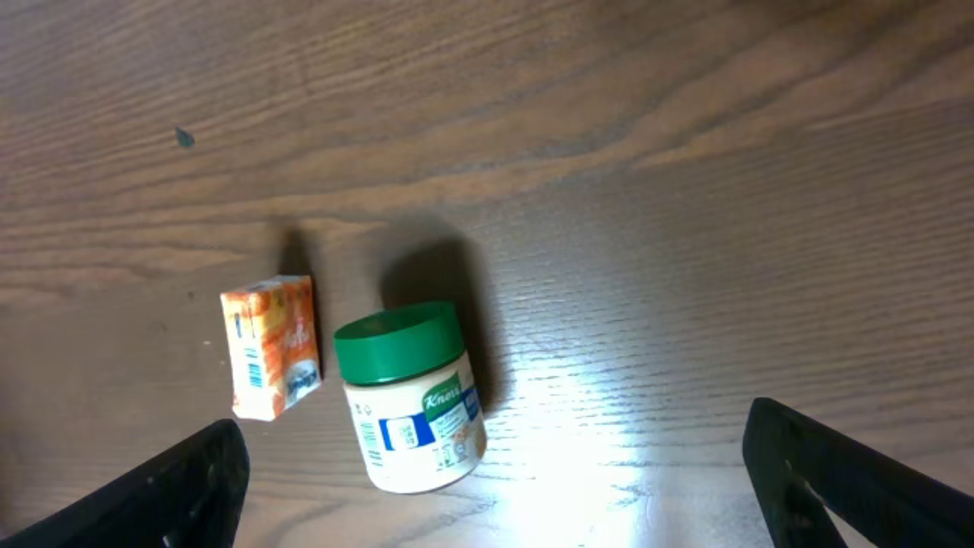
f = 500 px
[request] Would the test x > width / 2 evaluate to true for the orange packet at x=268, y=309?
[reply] no
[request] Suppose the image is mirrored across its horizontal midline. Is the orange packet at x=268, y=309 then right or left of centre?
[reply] left
